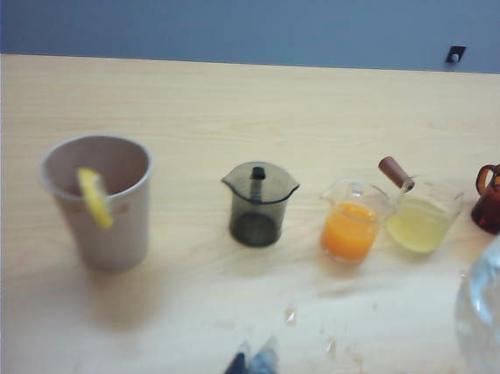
Query: What is the length of the cup @ <121, 161> at its widest or tallest, whichever is longer, in cm? Reply in plain English.
Result: Approximately 10.5 cm.
Query: How far does the camera sit from the cup @ <121, 161>, in cm? Reply in plain English.
Result: Roughly 31.5 cm.
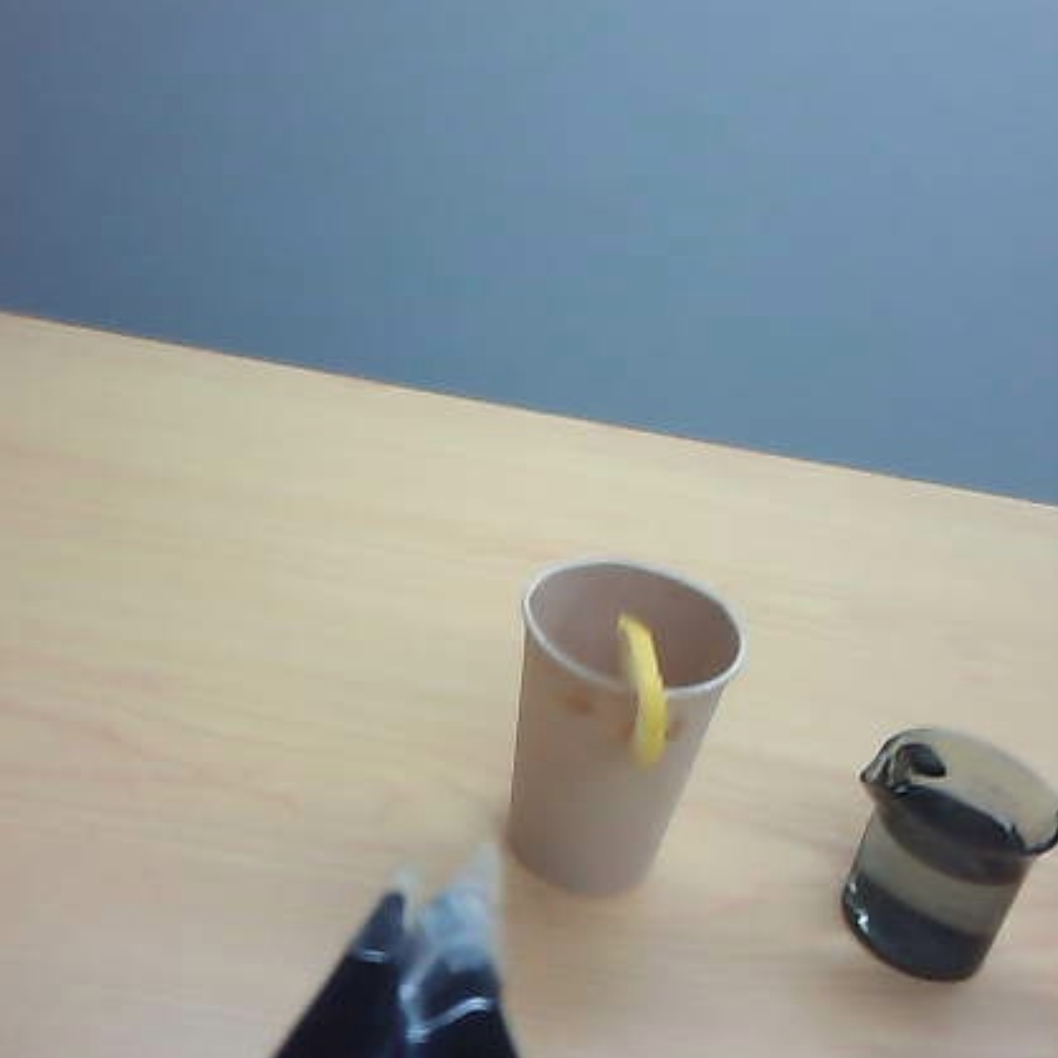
Query: How far does the camera sit from the cup @ <593, 808>, in cm? Reply in plain English.
Result: Roughly 36.5 cm.
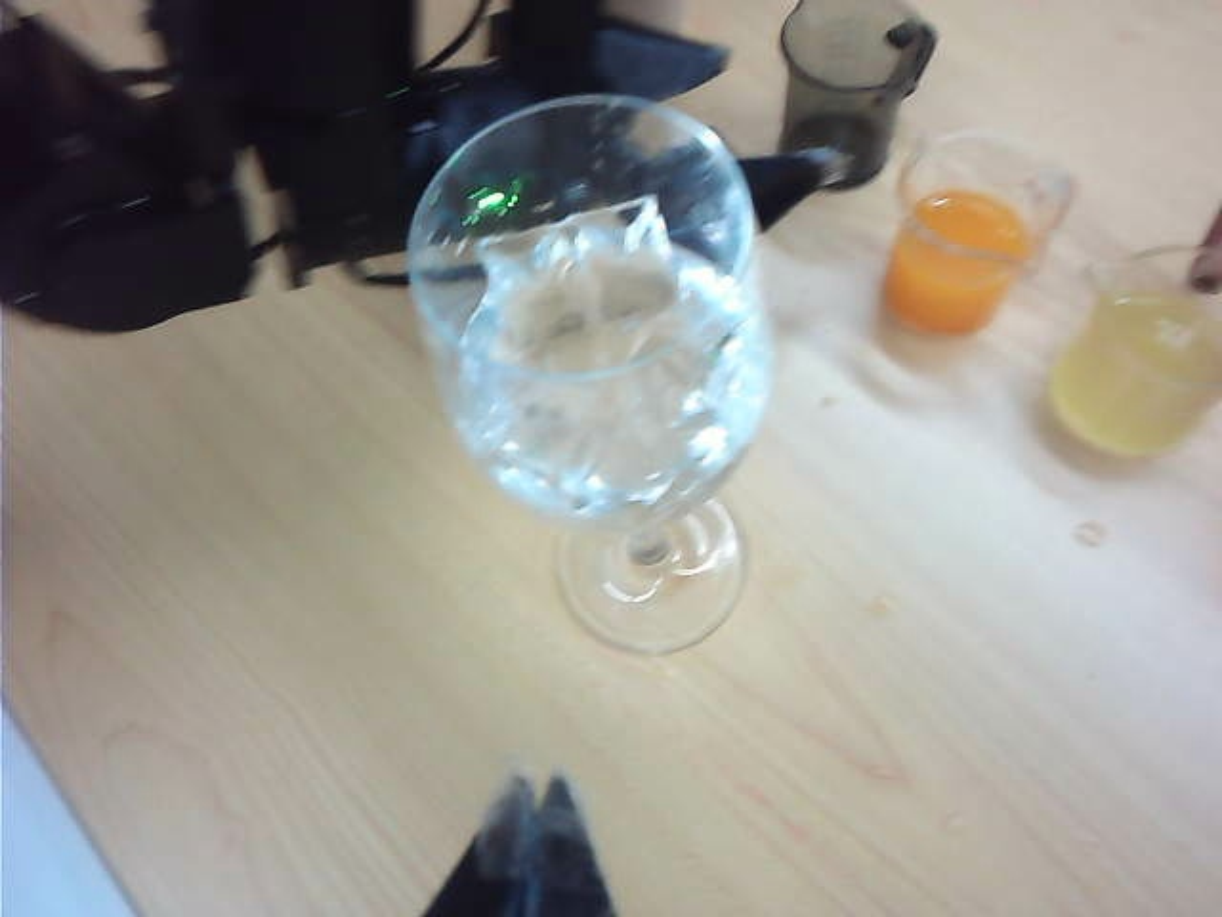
Query: How far does the camera sit from the cup @ <982, 199>, in cm? Reply in plain English.
Result: Roughly 34.6 cm.
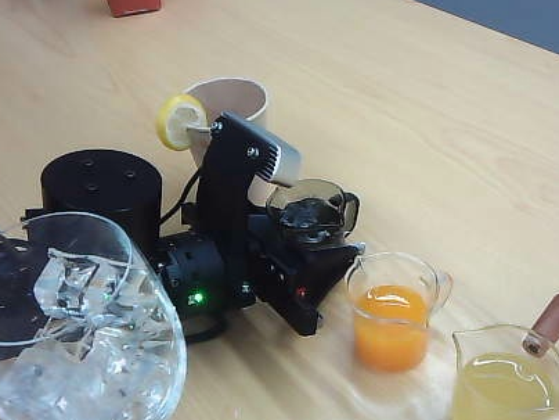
Query: How far does the camera sit from the cup @ <395, 290>, in cm? Reply in plain English.
Result: Roughly 40.9 cm.
